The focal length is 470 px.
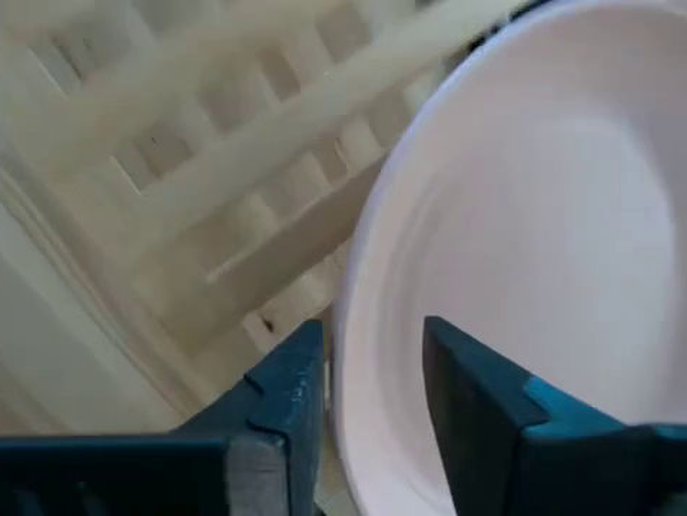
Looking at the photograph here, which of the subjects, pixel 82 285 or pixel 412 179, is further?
pixel 82 285

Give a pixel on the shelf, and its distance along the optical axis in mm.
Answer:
(153, 188), 114 mm

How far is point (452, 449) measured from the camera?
8.5cm

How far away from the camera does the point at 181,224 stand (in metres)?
0.118

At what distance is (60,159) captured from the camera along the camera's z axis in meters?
0.105

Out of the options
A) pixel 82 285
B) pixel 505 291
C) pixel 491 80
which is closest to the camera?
pixel 491 80

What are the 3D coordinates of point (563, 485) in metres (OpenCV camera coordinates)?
(0.025, 0.026, 0.054)

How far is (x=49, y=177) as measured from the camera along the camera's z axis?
0.105 metres

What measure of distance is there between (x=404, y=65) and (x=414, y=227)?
0.048m

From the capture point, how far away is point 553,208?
160mm

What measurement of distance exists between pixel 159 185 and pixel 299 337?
55 millimetres

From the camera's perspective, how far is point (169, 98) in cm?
11.2

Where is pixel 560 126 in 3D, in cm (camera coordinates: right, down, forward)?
(7.1, -4.3, 15.3)

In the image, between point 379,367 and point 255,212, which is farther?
point 255,212

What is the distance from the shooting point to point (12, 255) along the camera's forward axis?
245mm

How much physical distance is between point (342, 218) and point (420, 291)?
0.031m

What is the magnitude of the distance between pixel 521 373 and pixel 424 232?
0.062 m

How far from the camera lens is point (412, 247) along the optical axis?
129mm
